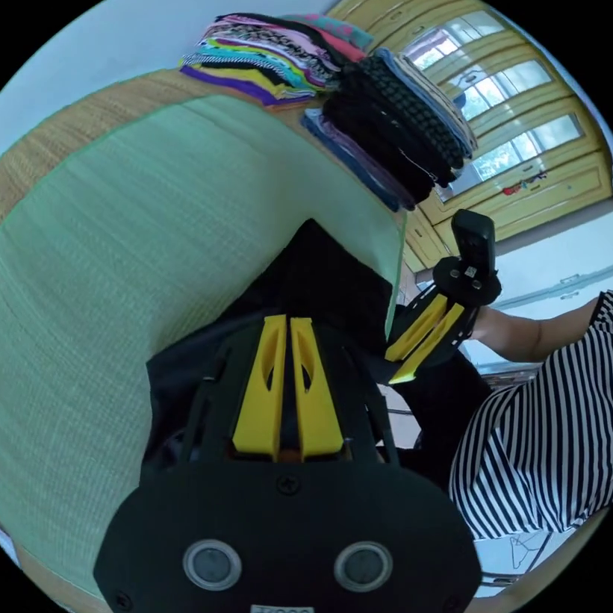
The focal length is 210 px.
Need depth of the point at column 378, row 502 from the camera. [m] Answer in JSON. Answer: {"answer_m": 0.039}
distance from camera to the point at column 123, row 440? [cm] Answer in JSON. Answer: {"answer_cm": 21.8}
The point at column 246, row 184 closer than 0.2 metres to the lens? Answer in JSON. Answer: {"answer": false}
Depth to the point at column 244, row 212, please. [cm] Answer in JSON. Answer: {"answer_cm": 46.7}
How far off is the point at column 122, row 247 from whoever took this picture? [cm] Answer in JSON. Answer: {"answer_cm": 29.7}
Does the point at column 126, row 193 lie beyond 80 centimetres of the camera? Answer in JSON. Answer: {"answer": false}
